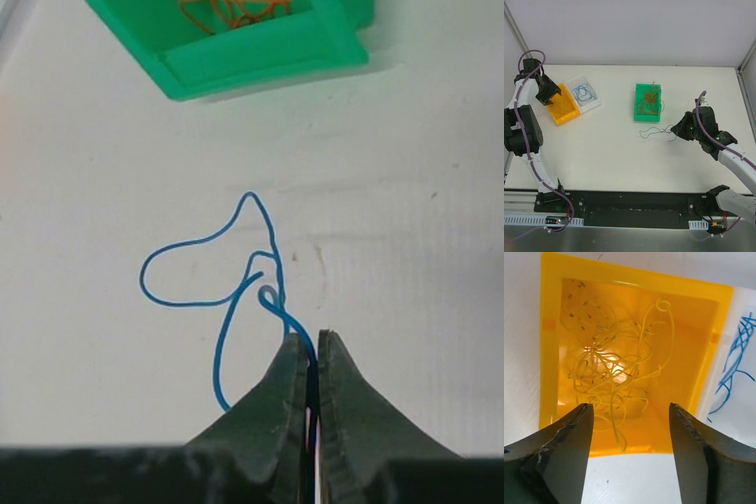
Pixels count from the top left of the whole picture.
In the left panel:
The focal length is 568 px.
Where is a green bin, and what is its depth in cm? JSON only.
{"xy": [263, 63], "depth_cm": 26.4}
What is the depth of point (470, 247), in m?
0.257
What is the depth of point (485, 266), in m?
0.254
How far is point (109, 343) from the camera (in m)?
0.411
